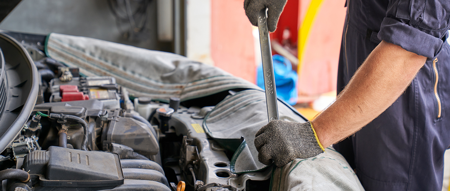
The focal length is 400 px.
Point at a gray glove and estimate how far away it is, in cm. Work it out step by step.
Pixel: (286, 142)
Opposite edges: (254, 144), (318, 140)
Span in the image = √((318 − 254)² + (144 − 140)²) = 64 px
Real span ≈ 11.5 cm
Distance from the camera = focal length × real span ÷ span in the image = 400 × 11.5 ÷ 64 = 71.9 cm
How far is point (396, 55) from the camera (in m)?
0.671
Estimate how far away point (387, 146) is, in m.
0.803
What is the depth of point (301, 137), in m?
0.727
